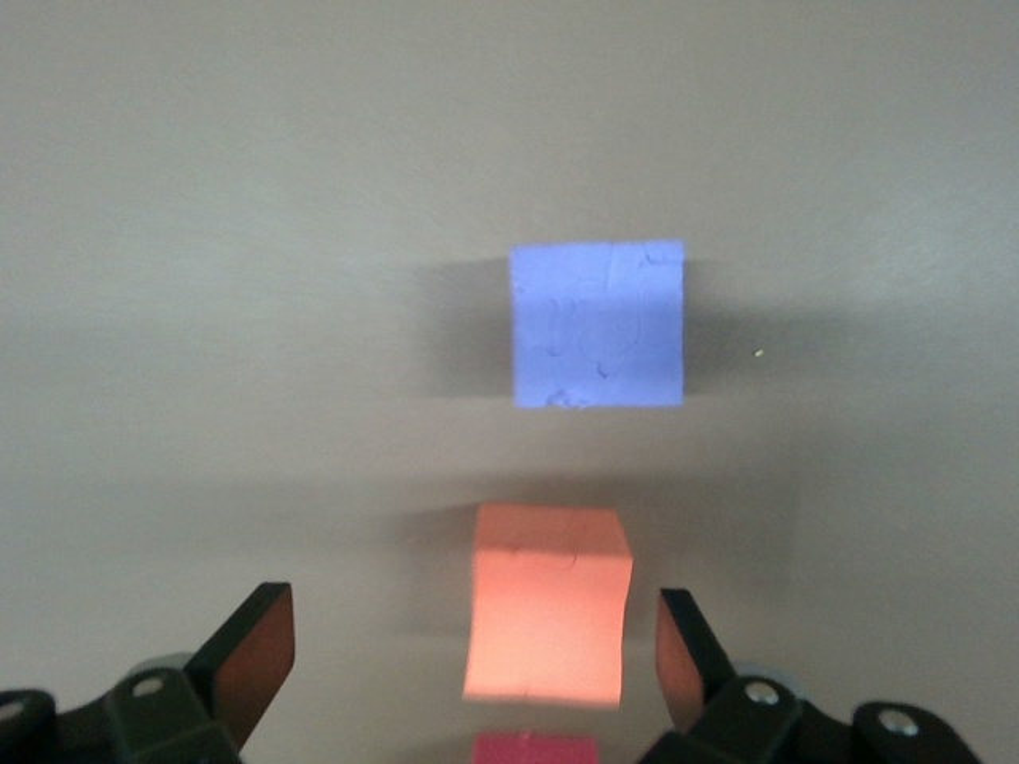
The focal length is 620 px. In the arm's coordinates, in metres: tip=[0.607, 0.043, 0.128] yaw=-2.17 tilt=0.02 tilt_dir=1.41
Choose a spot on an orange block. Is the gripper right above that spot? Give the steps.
Orange block: pixel (553, 565)
Where the gripper would land: (498, 493)
Offset right in the image ~ 0.023 m
Offset up in the image ~ -0.013 m
Image right, in the arm's axes = (cos(yaw), sin(yaw)) = (cos(-2.17), sin(-2.17)) = (-0.564, -0.826)
Image up, in the arm's axes = (-sin(yaw), cos(yaw)) = (0.826, -0.564)
Move = offset right * image right + offset up * image up = 0.023 * (-0.564, -0.826) + (-0.013) * (0.826, -0.564) = (-0.024, -0.012) m
New position = tip + move = (0.607, 0.043) + (-0.024, -0.012) = (0.583, 0.031) m
Distance to move = sqrt((-0.024)**2 + (-0.012)**2) = 0.027 m
Lined up (within 0.02 m)? 0.027 >= 0.02, so no
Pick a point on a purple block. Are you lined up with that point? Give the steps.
Purple block: pixel (596, 306)
Where the gripper would land: (498, 493)
Offset right in the image ~ 0.041 m
Offset up in the image ~ 0.085 m
Image right, in the arm's axes = (cos(yaw), sin(yaw)) = (cos(-2.17), sin(-2.17)) = (-0.564, -0.826)
Image up, in the arm's axes = (-sin(yaw), cos(yaw)) = (0.826, -0.564)
Move = offset right * image right + offset up * image up = 0.041 * (-0.564, -0.826) + 0.085 * (0.826, -0.564) = (0.047, -0.082) m
New position = tip + move = (0.607, 0.043) + (0.047, -0.082) = (0.654, -0.039) m
Distance to move = sqrt(0.047**2 + (-0.082)**2) = 0.095 m
Lined up (within 0.02 m)? 0.095 >= 0.02, so no
